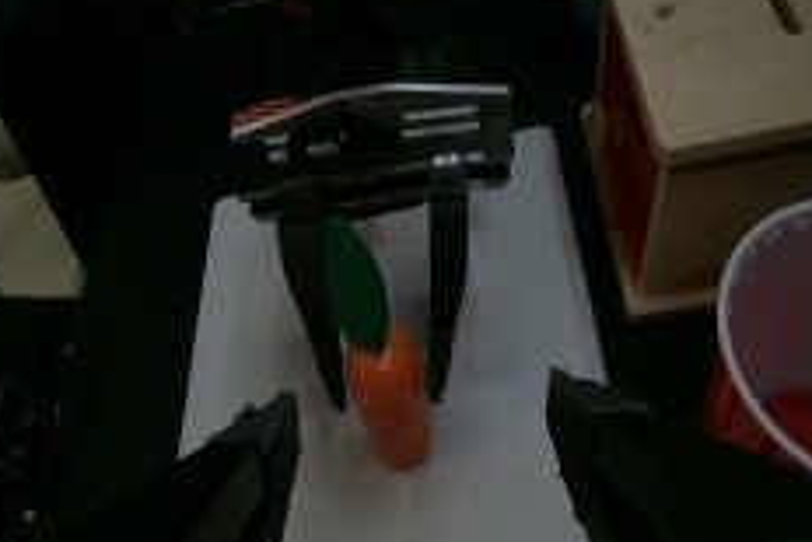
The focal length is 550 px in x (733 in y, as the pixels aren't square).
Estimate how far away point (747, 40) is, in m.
0.276
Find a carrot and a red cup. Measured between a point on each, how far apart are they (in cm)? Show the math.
Carrot: at (386, 386), depth ≈ 27.1 cm
Red cup: at (778, 309), depth ≈ 25.2 cm
Gap in the image plane ≈ 18.4 cm
Depth gap = 27.1 − 25.2 = 1.9 cm
Distance = √(gap in the image plane² + depth gap²) = √(18.4² + 1.9²) = 18.5 cm
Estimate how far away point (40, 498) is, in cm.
36.6
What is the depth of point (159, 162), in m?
0.509
